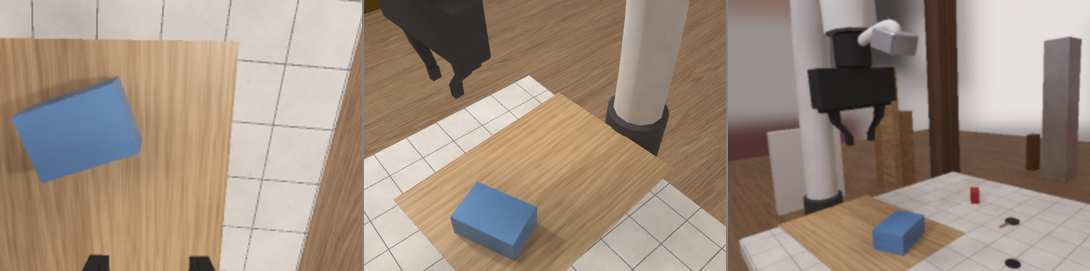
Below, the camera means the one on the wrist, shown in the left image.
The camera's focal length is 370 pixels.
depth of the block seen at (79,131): 0.266 m
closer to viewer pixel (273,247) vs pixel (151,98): Pixel (151,98)
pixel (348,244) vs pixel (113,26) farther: Pixel (348,244)
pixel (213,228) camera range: 0.335 m
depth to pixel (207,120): 0.304 m
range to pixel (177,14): 0.280 m
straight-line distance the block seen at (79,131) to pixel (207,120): 0.104 m
